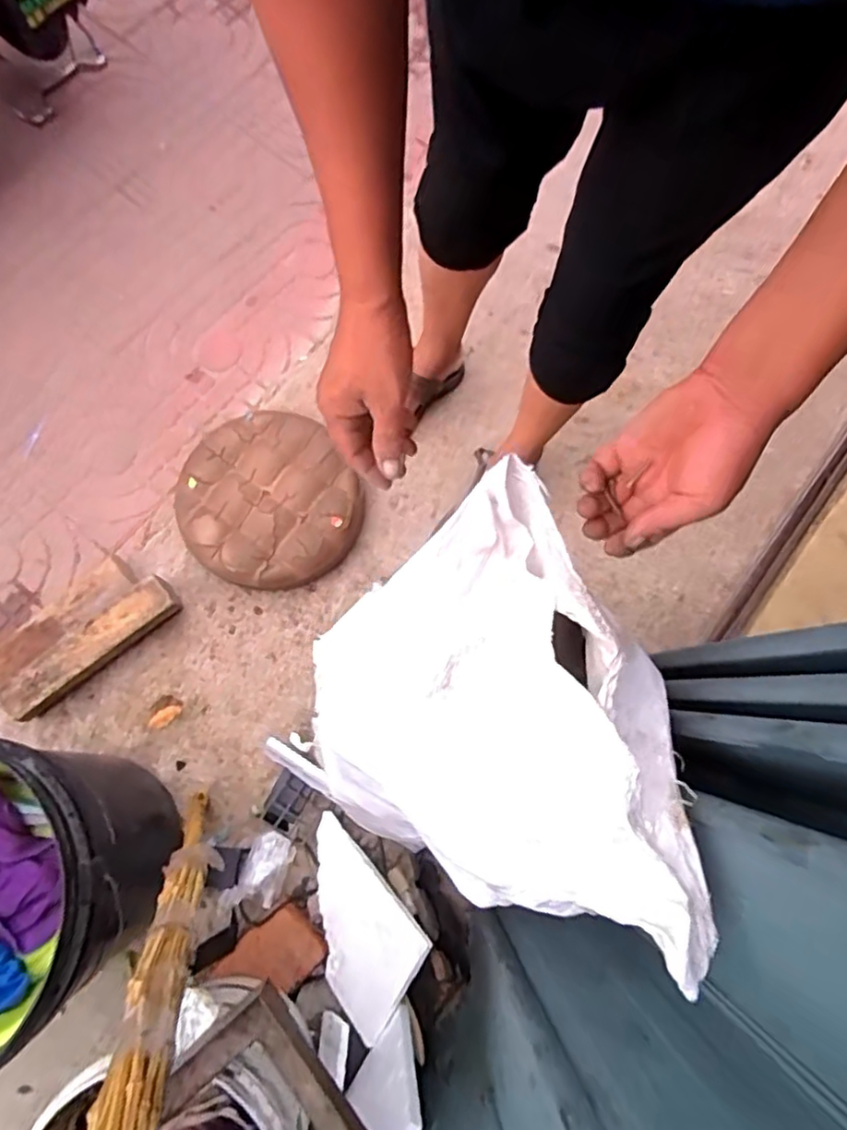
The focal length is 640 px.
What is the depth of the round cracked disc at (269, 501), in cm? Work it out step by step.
Edge pixels: (174, 501), (365, 501)
True size ≈ 34.4 cm
Size in pixels = 365 − 174 = 191 px
Distance = focal length × true size / size in pixels = 640 × 34.4 / 191 = 115.3 cm
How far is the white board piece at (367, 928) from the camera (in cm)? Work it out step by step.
Edge pixels: (326, 811), (373, 1047)
True size ≈ 36.1 cm
Size in pixels = √((373 − 326)² + (1047 − 811)²) = 241 px
Distance = focal length × true size / size in pixels = 640 × 36.1 / 241 = 95.9 cm
